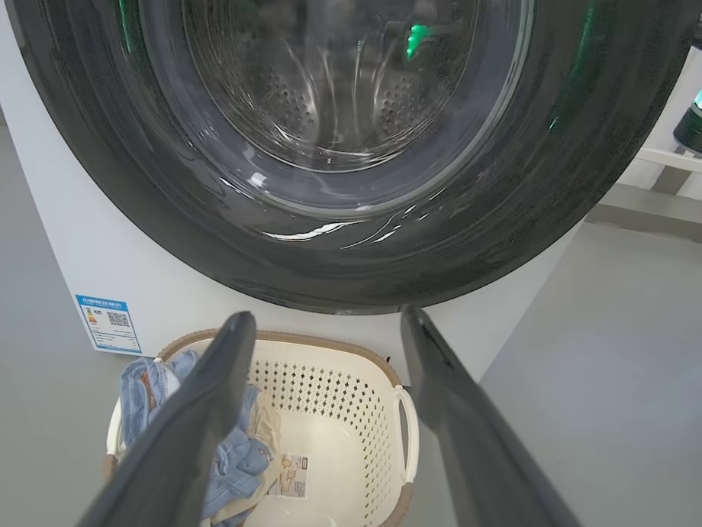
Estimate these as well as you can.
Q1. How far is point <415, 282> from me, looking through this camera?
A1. 0.381 m

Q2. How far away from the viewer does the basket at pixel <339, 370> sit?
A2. 0.480 m

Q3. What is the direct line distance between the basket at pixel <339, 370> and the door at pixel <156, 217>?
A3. 0.280 m

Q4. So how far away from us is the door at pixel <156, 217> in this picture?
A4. 0.352 m

